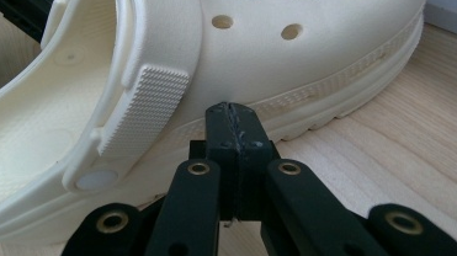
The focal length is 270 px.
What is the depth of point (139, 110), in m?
0.086
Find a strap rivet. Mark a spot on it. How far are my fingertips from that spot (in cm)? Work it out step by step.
Where the fingertips would meet: at (227, 127), depth ≈ 11.2 cm
Strap rivet: at (96, 179), depth ≈ 9.3 cm
Ahead = object depth − fingertip depth = 9.3 − 11.2 = -1.9 cm
Right of the fingertips ≈ -4.7 cm
Down from the fingertips ≈ 1.7 cm
Total distance = √(ahead² + right² + down²) = √((-1.9)² + (-4.7)² + 1.7²) = 5.3 cm
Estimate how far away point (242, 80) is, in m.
0.099
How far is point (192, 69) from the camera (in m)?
0.101
